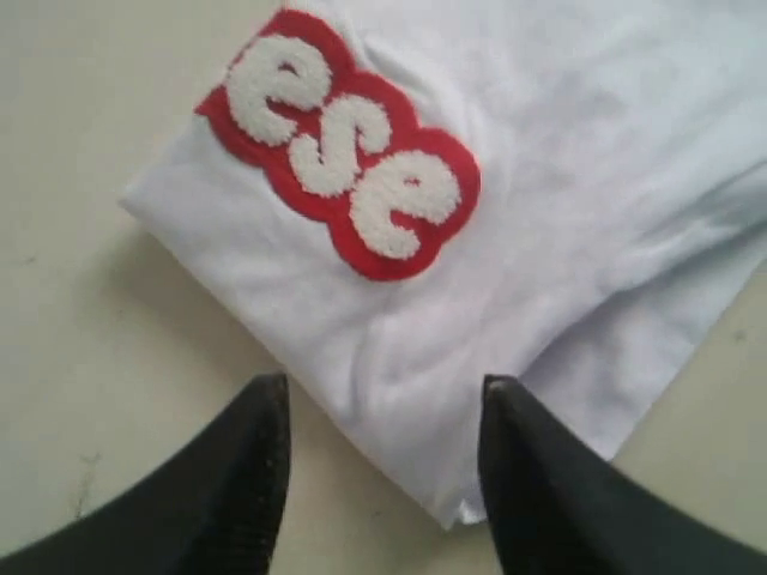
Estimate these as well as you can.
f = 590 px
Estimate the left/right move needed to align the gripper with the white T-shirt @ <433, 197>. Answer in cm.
2.2 cm to the right
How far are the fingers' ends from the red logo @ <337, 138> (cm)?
17.8 cm
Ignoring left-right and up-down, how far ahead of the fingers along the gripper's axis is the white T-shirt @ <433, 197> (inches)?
6.3 in
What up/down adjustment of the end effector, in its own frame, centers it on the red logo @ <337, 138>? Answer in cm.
2.9 cm up
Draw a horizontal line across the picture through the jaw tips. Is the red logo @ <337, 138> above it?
yes
